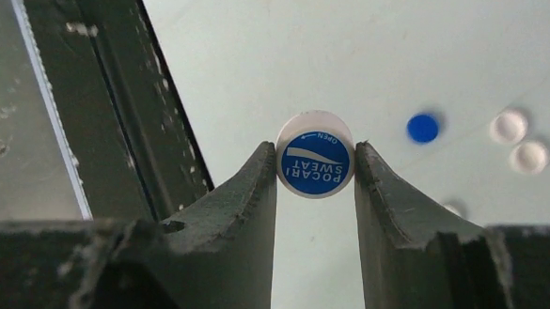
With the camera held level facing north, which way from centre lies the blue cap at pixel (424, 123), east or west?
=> east
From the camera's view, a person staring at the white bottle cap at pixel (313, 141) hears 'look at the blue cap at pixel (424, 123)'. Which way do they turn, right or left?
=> right
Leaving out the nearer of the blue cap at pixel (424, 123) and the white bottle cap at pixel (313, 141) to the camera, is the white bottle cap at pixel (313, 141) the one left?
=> no
